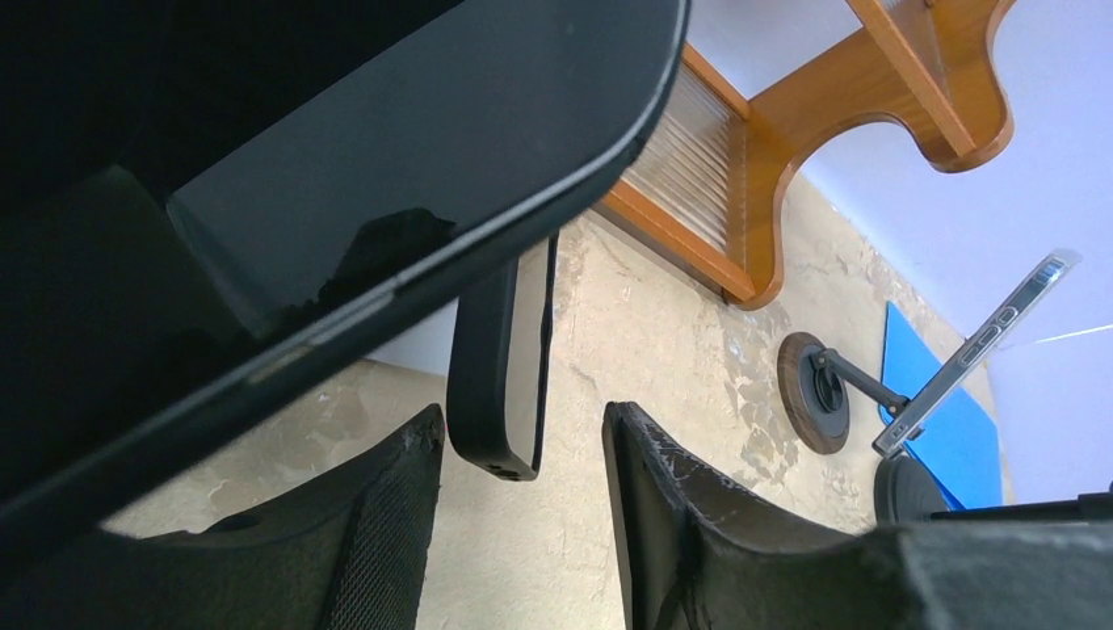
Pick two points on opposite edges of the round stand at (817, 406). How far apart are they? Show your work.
Real size ≈ 9.1 cm
Edge pixels: (793, 333), (832, 451)
Size in pixels = √((832 − 793)² + (451 − 333)²) = 124 px
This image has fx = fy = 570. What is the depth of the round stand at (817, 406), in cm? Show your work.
Distance = focal length × real size / size in pixels = 570 × 9.1 / 124 = 41.8 cm
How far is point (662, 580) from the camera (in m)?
0.09
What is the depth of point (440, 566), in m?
0.21
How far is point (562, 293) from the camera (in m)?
0.29
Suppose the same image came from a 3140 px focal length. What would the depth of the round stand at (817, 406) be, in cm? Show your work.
Distance = focal length × real size / size in pixels = 3140 × 9.1 / 124 = 230.4 cm
